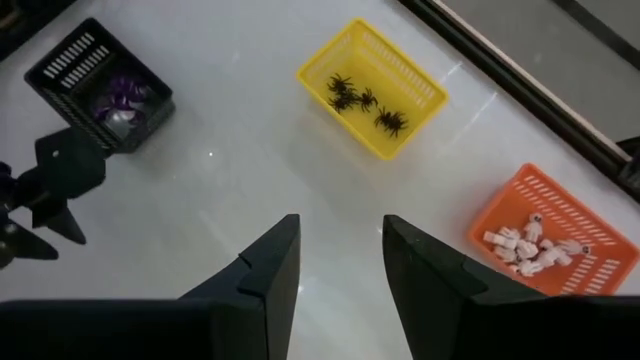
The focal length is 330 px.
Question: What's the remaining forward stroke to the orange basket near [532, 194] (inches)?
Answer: 10.4 inches.

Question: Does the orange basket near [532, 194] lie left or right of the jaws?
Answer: Right.

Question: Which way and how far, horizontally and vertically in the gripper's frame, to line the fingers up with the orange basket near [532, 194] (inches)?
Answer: Right 9.8 inches, then down 4.0 inches.

